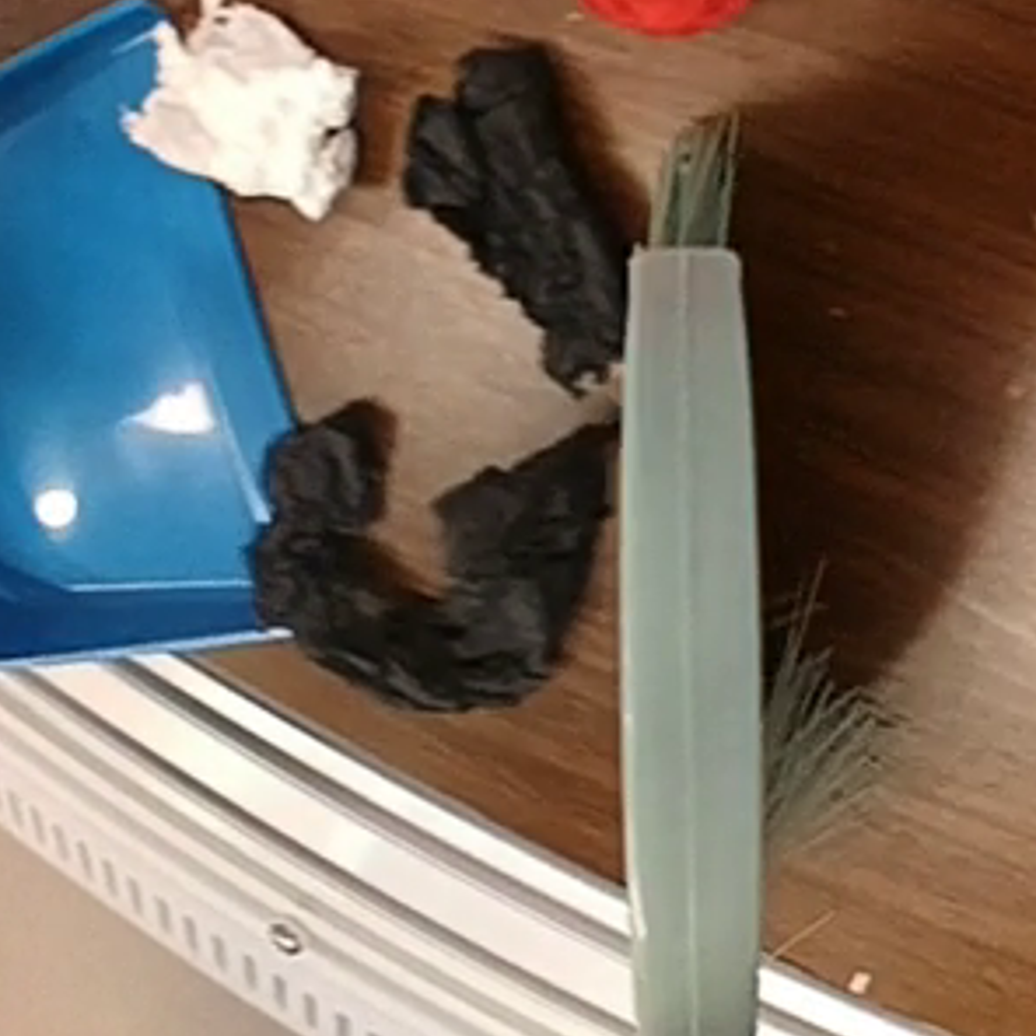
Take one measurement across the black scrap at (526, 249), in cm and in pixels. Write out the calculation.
Actual span ≈ 5.2 cm
Opposite edges: (458, 80), (583, 388)
Span in the image = √((583 - 458)² + (388 - 80)²) = 332 px
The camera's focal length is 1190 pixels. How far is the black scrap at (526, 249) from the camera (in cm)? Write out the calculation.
Depth = focal length × actual span / span in the image = 1190 × 5.2 / 332 = 18.6 cm
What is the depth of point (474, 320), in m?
0.193
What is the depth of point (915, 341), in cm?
16.6
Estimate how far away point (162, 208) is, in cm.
20.6
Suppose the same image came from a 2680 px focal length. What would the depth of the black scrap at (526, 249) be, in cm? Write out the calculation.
Depth = focal length × actual span / span in the image = 2680 × 5.2 / 332 = 42.0 cm
